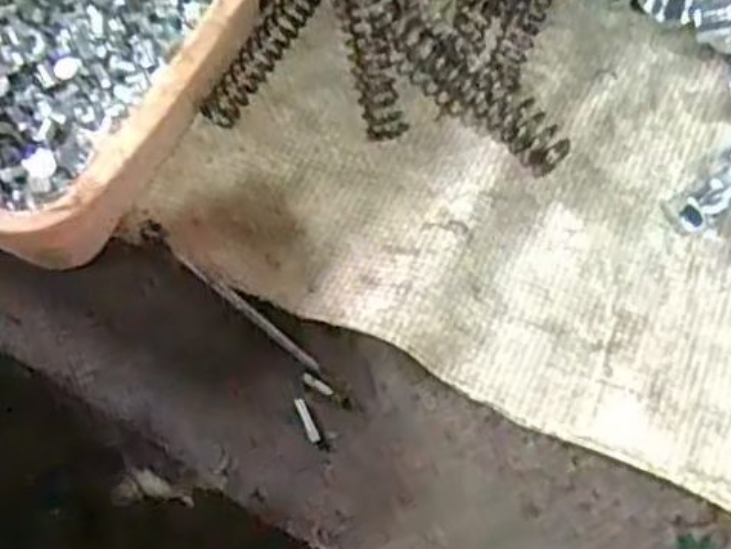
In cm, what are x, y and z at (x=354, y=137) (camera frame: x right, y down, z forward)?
(-0.4, -4.4, 30.0)

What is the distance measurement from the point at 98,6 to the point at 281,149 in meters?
0.07

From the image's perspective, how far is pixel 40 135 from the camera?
0.903 feet

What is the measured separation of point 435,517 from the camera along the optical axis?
24.0 cm

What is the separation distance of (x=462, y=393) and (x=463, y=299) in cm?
2.7

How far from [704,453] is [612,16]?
0.511 feet

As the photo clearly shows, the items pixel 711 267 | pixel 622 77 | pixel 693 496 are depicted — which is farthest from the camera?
pixel 622 77

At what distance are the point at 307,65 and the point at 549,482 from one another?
156 mm

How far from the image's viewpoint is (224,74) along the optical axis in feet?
0.98

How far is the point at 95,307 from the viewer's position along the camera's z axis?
26.9 centimetres

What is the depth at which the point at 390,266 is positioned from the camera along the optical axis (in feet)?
0.89

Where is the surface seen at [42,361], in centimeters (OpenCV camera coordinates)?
(-9.3, 2.5, 26.3)

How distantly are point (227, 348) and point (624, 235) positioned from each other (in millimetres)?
126

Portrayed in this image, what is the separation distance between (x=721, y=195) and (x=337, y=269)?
0.12 meters

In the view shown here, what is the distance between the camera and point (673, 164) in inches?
11.89

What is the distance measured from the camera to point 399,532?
0.24m

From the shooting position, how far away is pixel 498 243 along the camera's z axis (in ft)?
0.92

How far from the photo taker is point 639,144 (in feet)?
1.00

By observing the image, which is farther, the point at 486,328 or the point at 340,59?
the point at 340,59

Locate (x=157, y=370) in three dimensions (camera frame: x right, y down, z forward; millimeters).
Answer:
(-59, 27, 261)

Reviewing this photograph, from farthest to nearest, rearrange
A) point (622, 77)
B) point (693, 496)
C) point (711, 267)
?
point (622, 77)
point (711, 267)
point (693, 496)

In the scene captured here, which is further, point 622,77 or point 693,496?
point 622,77
